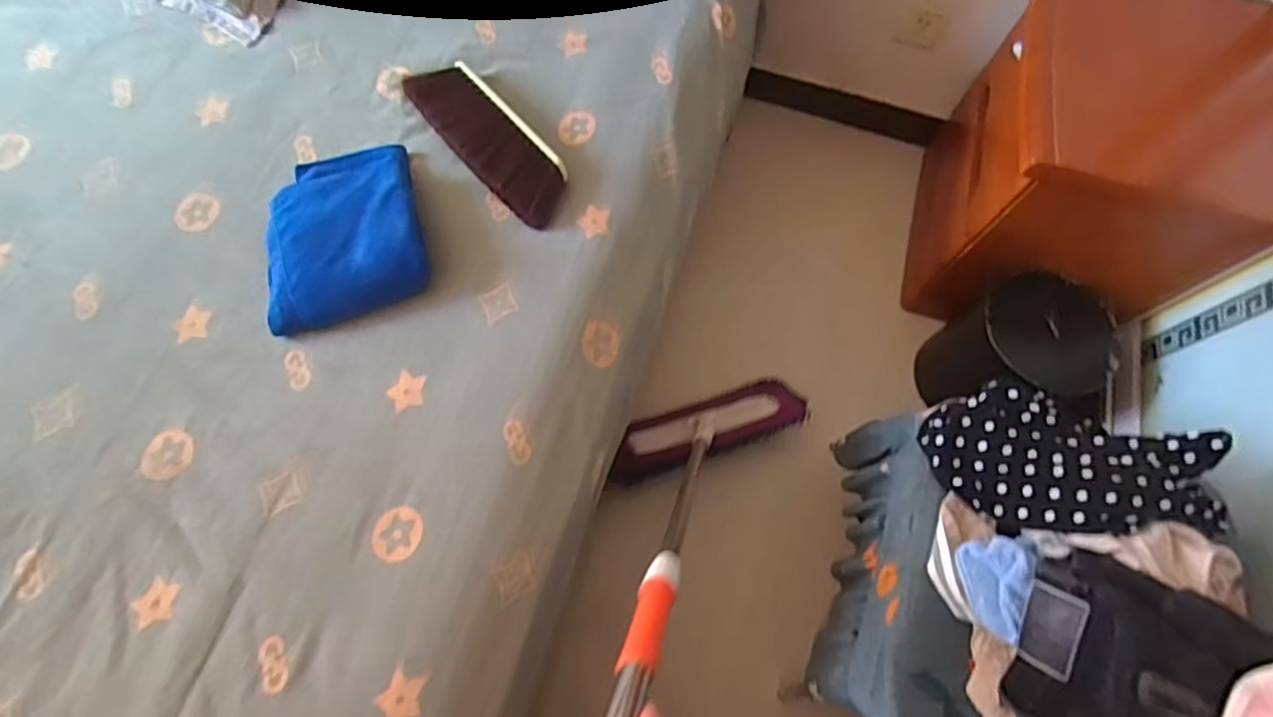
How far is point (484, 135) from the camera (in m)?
0.840
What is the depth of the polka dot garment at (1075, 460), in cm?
72.4
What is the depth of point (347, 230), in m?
0.764
